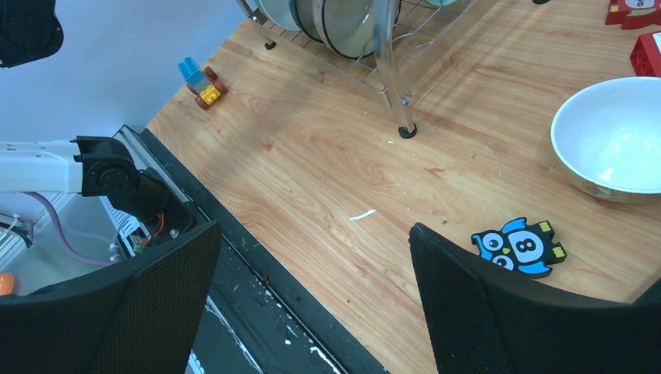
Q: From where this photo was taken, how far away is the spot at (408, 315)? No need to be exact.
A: Around 33 centimetres.
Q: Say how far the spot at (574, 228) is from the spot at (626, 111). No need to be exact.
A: Around 12 centimetres.
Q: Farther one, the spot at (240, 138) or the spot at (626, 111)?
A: The spot at (240, 138).
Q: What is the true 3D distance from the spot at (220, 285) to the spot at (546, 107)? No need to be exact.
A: Around 46 centimetres.
